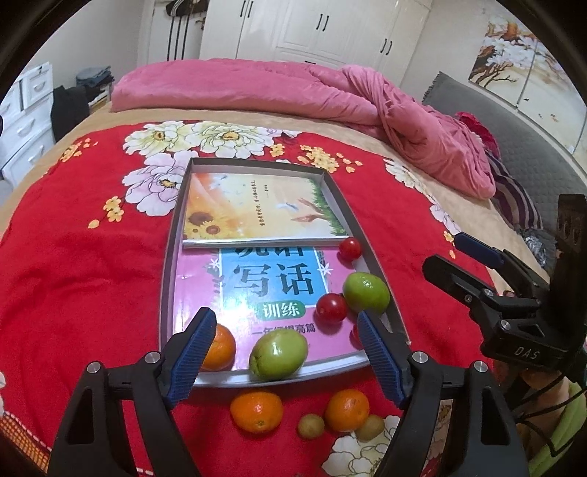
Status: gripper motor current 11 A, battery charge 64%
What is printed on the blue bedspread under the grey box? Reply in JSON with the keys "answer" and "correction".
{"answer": "large flowers", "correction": "the bedspread is red, not blue"}
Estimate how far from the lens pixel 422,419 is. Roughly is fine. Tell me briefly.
Measured from the camera, pixel 422,419 is 4 centimeters away.
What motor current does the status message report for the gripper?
11 A
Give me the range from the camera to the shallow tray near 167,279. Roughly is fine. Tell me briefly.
Measured from the camera, the shallow tray near 167,279 is 18 centimeters away.
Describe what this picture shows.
Black robotic grippers reach in over a bed with a floral cover, where a grey-rimmed box holds books and several fruits, with more fruits lying just in front of it.
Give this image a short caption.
Robot grippers poised around a box of fruit and books on a bed.
